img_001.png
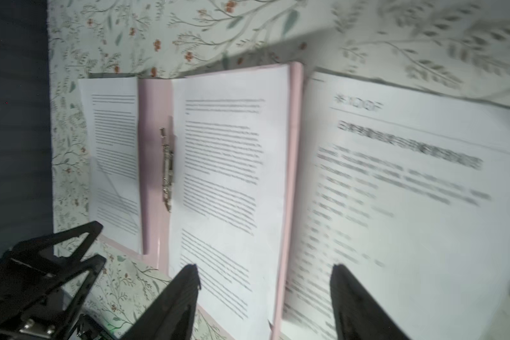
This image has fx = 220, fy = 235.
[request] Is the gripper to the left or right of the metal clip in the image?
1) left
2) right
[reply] 2)
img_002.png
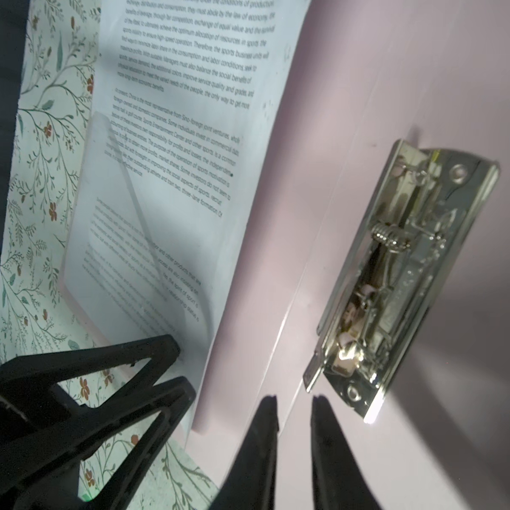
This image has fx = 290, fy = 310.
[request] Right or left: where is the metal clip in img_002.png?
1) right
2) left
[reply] 1)
